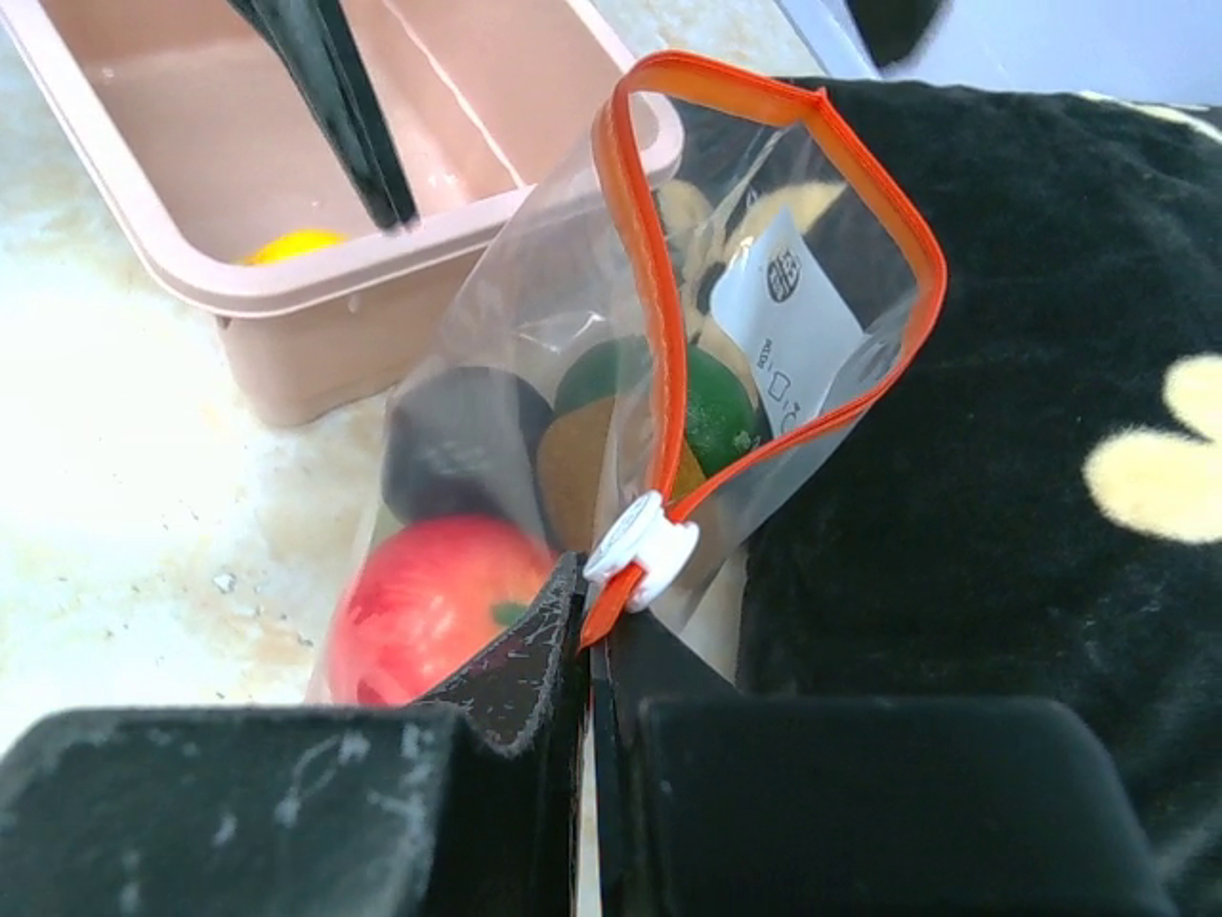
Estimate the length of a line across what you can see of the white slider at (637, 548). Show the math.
Physical span ≈ 1.2 cm
Edge pixels: (610, 527), (675, 577)
Apparent span = √((675 - 610)² + (577 - 527)²) = 82 px
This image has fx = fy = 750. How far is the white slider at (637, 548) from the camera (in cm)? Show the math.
Depth = focal length · physical span / apparent span = 750 · 1.2 / 82 = 11.0 cm
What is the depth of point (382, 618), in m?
0.210
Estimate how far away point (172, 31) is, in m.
0.412
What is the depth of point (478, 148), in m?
0.434
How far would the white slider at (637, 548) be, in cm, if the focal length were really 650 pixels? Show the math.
Depth = focal length · physical span / apparent span = 650 · 1.2 / 82 = 9.5 cm
